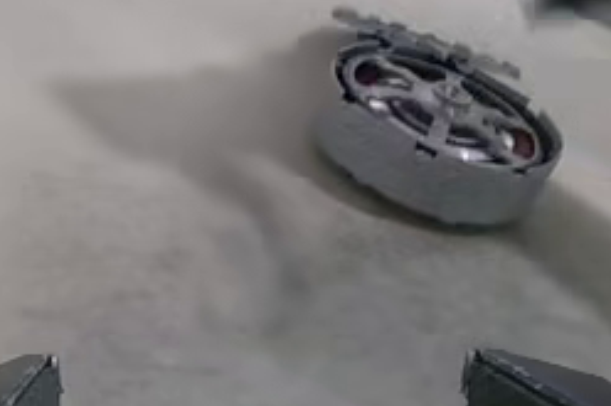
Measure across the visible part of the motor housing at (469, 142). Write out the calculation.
True span ≈ 7.4 cm
Edges: (342, 98), (553, 172)
Apparent span = √((553 − 342)² + (172 − 98)²) = 224 px
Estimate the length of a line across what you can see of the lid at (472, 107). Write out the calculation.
True span ≈ 8.0 cm
Edges: (337, 63), (554, 135)
Apparent span = √((554 − 337)² + (135 − 63)²) = 229 px
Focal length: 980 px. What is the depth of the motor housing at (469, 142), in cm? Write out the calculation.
Depth = focal length × true span / apparent span = 980 × 7.4 / 224 = 32.4 cm
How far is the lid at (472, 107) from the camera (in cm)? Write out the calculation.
Depth = focal length × true span / apparent span = 980 × 8.0 / 229 = 34.2 cm
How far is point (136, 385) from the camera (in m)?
0.232
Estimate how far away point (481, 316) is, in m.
0.293
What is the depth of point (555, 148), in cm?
33.2
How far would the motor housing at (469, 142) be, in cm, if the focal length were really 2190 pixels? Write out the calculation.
Depth = focal length × true span / apparent span = 2190 × 7.4 / 224 = 72.3 cm
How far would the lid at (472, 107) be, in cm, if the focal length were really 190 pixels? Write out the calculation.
Depth = focal length × true span / apparent span = 190 × 8.0 / 229 = 6.6 cm
